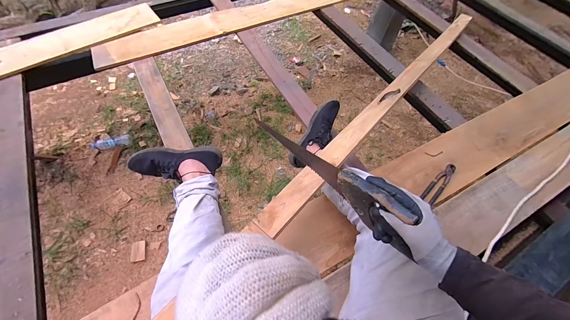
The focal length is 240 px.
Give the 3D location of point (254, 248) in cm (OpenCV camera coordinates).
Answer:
(-1.9, 5.6, 15.3)

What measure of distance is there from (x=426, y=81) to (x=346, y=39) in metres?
1.50

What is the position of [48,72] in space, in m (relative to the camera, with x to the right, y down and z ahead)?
(-1.081, -0.402, 1.113)

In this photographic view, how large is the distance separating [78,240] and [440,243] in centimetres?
187.7

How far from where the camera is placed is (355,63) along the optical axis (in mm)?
2341

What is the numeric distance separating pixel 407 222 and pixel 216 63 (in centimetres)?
237.6

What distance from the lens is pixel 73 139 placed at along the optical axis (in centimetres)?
178.0

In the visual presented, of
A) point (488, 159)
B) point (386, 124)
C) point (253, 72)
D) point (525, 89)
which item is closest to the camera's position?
point (488, 159)

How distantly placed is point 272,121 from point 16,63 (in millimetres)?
1404

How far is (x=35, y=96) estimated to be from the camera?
1967 millimetres

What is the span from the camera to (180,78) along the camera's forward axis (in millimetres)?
2171

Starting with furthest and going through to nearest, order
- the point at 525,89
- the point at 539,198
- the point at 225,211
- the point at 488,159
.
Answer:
the point at 225,211 > the point at 525,89 > the point at 488,159 > the point at 539,198

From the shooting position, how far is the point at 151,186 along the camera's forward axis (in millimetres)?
1633

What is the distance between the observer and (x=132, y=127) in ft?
6.07

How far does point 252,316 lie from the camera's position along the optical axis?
12.2cm

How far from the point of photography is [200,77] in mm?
2213

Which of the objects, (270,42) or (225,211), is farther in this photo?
(270,42)

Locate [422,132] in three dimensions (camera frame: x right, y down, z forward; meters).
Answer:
(1.143, -0.225, 2.018)

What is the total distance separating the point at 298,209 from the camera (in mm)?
550

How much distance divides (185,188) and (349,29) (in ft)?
3.79

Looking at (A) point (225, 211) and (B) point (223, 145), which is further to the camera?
(B) point (223, 145)

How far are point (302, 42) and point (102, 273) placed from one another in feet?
8.26

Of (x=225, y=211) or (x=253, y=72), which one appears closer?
(x=225, y=211)
